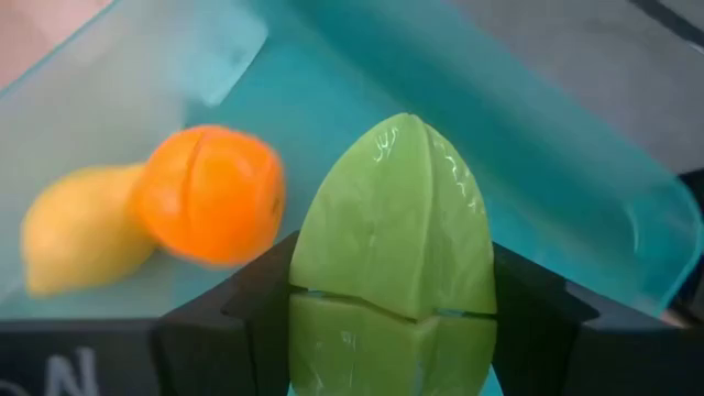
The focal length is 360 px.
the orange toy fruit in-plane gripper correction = left by 6 cm and up by 1 cm
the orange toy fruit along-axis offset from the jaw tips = 2 cm
